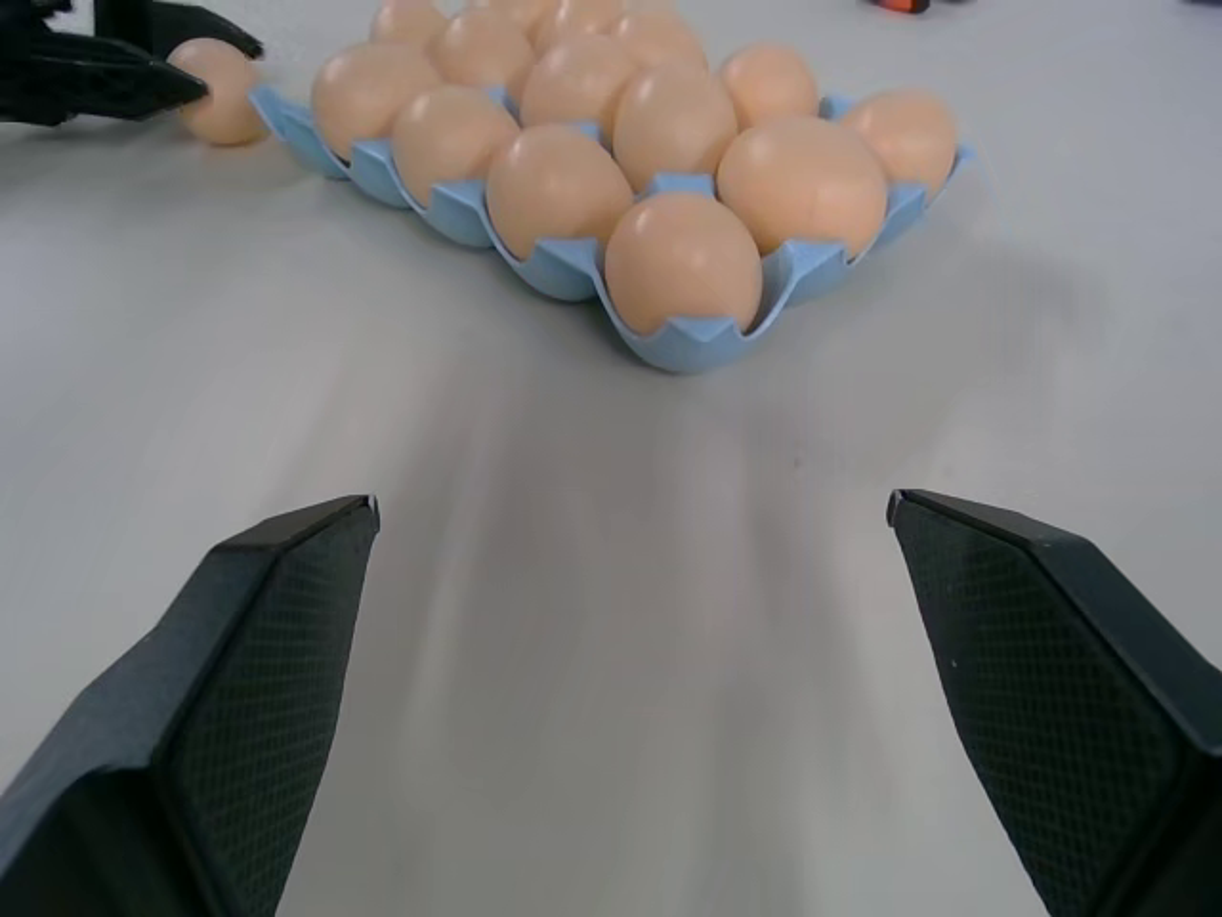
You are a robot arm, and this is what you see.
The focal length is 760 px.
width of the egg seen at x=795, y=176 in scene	0.047 m.
